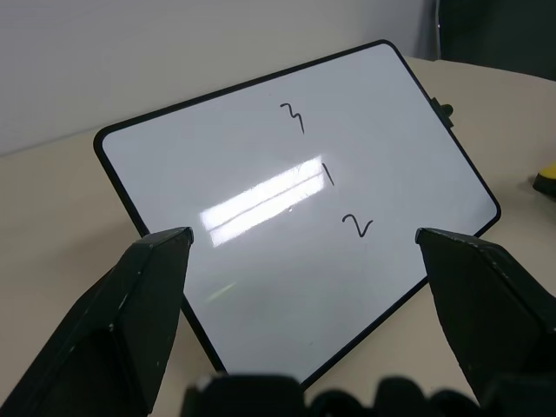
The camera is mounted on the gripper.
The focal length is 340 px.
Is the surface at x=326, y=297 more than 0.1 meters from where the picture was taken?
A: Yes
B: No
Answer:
A
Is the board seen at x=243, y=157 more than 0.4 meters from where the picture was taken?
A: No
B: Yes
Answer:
A
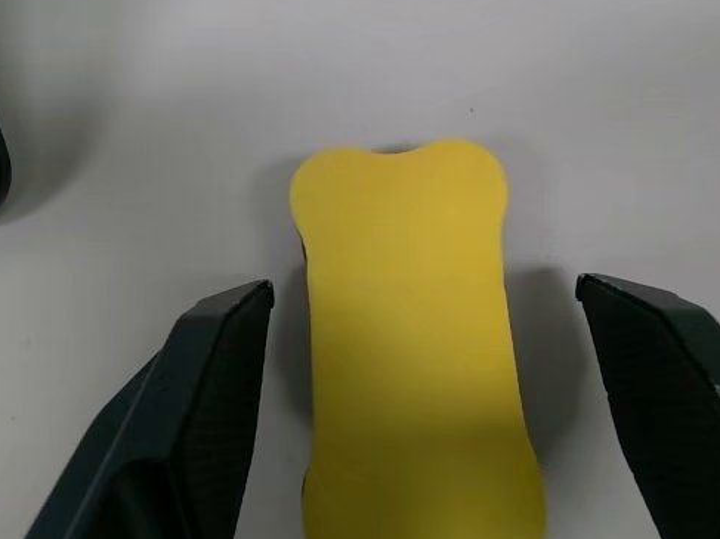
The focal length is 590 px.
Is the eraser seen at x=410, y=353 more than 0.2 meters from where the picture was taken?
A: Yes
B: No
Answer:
B
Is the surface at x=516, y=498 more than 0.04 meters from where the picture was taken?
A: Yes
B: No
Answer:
A
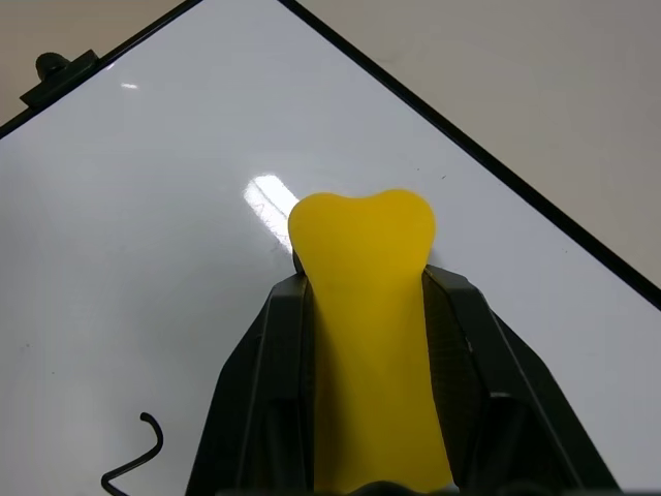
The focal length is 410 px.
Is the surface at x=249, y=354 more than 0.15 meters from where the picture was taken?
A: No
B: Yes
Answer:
A
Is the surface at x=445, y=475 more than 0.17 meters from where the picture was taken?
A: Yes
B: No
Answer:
B
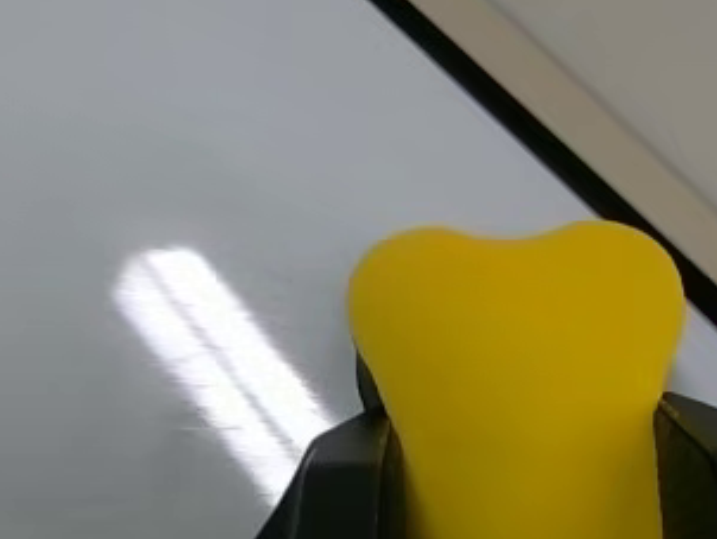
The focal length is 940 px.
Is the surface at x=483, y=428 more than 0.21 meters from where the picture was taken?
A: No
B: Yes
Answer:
A
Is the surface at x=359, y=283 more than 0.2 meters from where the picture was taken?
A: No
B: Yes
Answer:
A
